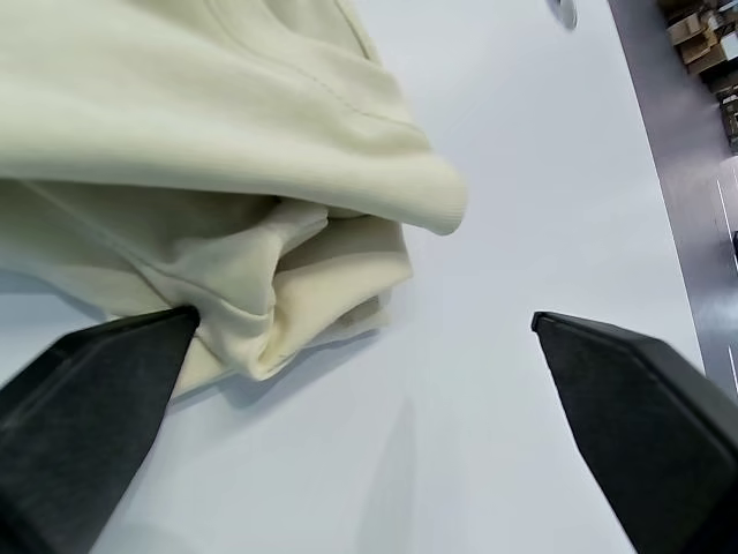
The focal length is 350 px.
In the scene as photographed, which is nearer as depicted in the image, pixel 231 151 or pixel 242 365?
pixel 231 151

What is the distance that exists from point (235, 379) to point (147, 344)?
26 millimetres

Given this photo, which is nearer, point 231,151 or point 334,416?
point 231,151

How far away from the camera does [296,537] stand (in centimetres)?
10.6

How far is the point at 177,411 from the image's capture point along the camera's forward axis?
0.091 metres

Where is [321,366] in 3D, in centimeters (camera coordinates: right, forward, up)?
(-1.6, 11.6, -2.3)

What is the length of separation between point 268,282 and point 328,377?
0.048 meters

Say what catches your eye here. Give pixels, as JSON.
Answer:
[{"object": "T-shirt", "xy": [209, 127]}]

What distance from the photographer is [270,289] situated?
8.9 centimetres

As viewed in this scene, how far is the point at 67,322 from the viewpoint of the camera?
8.7 centimetres

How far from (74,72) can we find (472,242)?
0.511 ft

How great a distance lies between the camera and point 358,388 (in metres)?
0.128

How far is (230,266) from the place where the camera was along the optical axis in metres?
0.084

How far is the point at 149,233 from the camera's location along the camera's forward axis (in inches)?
3.25

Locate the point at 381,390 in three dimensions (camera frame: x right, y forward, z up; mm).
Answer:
(5, 133, -36)

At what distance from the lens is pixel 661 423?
0.057m

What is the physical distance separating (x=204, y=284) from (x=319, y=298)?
1.24 inches

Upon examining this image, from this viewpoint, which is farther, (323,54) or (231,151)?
(323,54)
